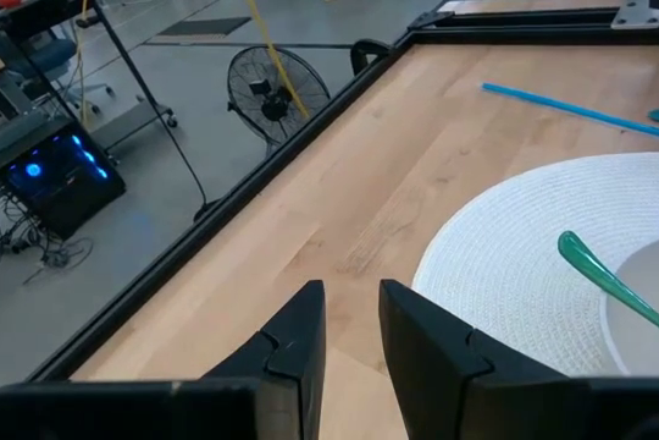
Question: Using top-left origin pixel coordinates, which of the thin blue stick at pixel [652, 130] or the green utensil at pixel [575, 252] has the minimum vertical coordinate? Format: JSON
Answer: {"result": "the thin blue stick"}

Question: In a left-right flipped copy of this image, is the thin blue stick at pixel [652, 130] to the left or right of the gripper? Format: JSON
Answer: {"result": "left"}

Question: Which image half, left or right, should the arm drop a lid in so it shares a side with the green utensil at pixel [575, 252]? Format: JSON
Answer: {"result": "right"}

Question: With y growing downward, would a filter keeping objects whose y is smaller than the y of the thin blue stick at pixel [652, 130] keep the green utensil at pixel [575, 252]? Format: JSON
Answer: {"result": "no"}

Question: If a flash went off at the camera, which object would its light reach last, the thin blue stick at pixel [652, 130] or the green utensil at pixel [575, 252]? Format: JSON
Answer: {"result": "the thin blue stick"}

